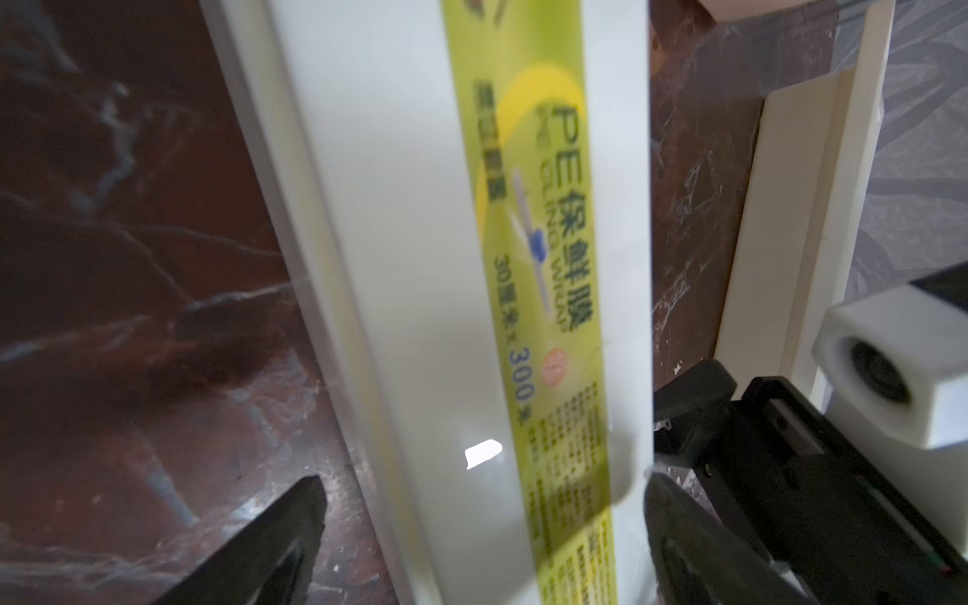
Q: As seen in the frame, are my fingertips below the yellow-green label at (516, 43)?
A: Yes.
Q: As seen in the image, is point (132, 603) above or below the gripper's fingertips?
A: Point (132, 603) appears below the gripper's fingertips in the image.
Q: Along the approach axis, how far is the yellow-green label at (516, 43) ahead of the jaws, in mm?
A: It's 5 mm.
